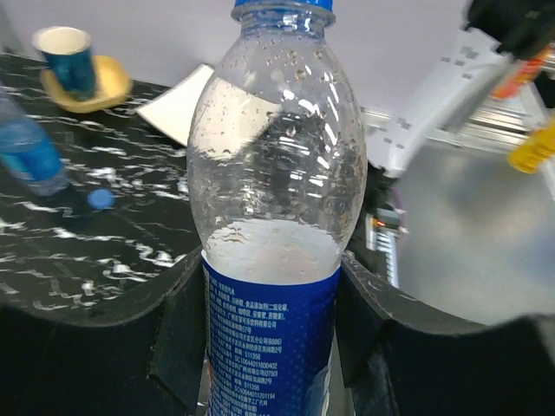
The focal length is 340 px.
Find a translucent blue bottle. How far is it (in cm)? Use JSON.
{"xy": [276, 149], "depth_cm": 9.2}
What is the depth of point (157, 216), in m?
0.553
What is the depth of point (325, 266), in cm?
10.6
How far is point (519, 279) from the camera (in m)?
0.593
